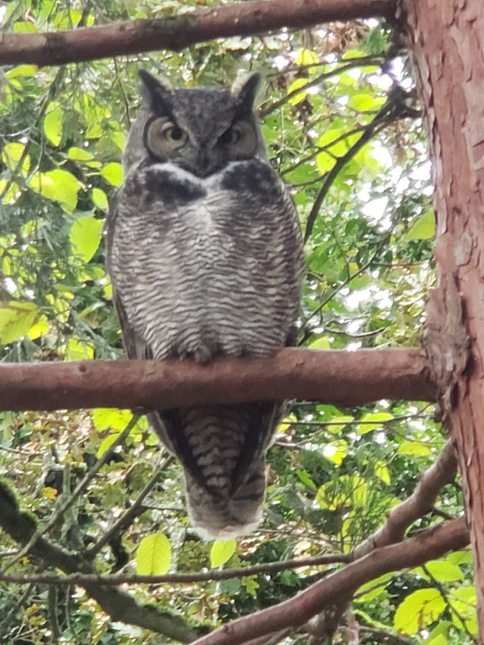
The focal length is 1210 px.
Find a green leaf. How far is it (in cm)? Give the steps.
Position in the image: (57, 187)
Edge pixels: (33, 176), (76, 196)
Size in the image = √((76 − 33)² + (196 − 176)²) = 47 px
True size ≈ 6.5 cm
Distance = focal length × true size ÷ size in the image = 1210 × 6.5 ÷ 47 = 167.3 cm
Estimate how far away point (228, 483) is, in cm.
151.8
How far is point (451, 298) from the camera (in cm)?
116.3
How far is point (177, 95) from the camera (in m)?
1.52
